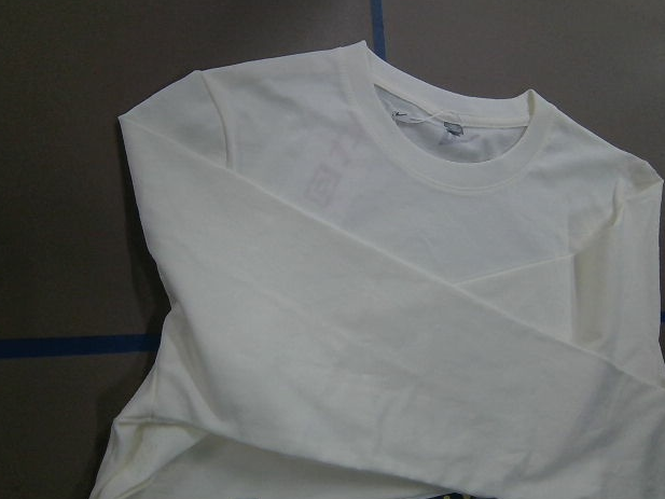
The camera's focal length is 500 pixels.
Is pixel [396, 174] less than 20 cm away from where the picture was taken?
No.

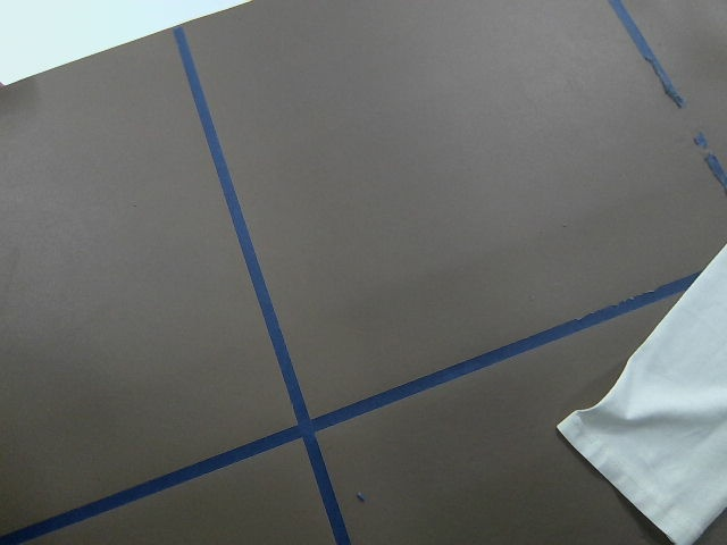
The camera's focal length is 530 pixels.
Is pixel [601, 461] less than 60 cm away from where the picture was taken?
Yes.

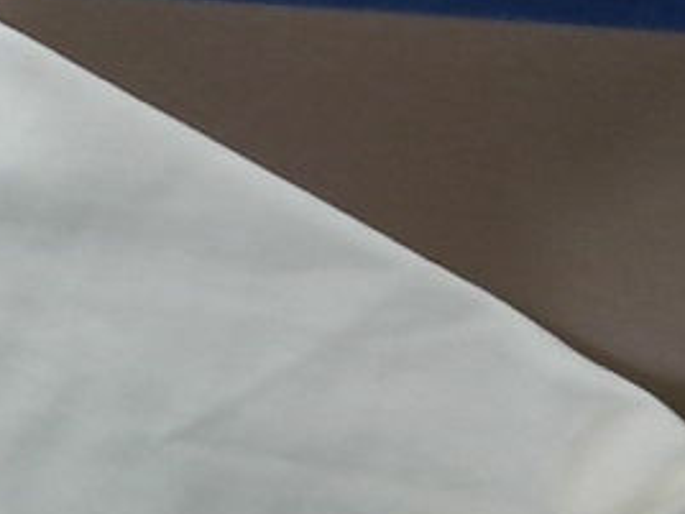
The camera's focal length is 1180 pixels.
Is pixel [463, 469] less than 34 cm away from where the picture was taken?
Yes.

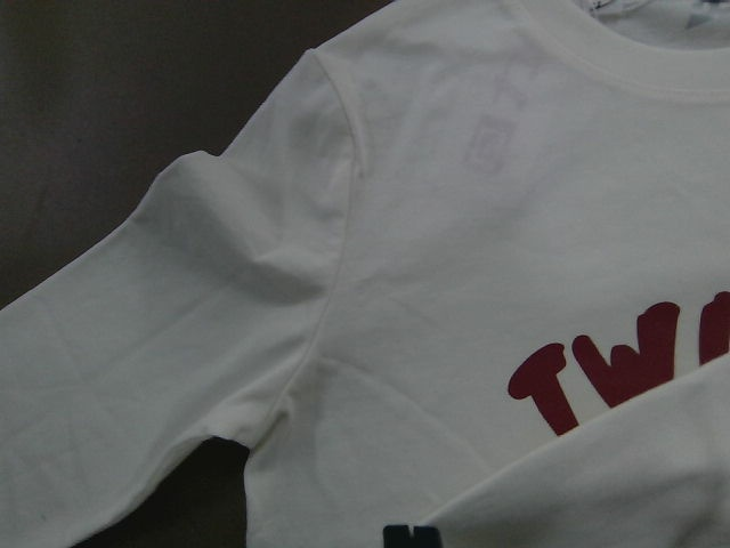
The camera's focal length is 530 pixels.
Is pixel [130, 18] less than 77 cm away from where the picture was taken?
Yes.

